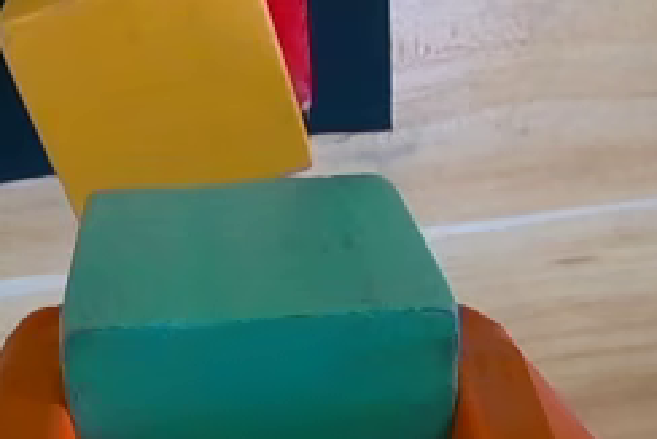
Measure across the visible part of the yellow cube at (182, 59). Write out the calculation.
Real span ≈ 4.0 cm
Edge pixels: (29, 108), (273, 31)
Span in pixels = √((273 - 29)² + (108 - 31)²) = 256 px
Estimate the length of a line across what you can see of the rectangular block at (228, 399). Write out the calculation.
Real span ≈ 4.2 cm
Edge pixels: (72, 409), (456, 385)
Span in pixels = √((456 - 72)² + (409 - 385)²) = 385 px
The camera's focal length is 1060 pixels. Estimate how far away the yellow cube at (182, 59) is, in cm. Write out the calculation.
Distance from the camera = focal length × real span / span in pixels = 1060 × 4.0 / 256 = 16.6 cm
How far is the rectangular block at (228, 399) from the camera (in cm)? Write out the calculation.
Distance from the camera = focal length × real span / span in pixels = 1060 × 4.2 / 385 = 11.6 cm
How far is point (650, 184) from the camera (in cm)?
26.5
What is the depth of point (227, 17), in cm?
15.9
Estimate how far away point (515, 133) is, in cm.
25.7
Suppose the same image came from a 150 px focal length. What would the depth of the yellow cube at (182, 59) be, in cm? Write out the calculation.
Distance from the camera = focal length × real span / span in pixels = 150 × 4.0 / 256 = 2.3 cm
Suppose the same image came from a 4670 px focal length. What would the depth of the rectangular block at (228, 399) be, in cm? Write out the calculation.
Distance from the camera = focal length × real span / span in pixels = 4670 × 4.2 / 385 = 50.9 cm
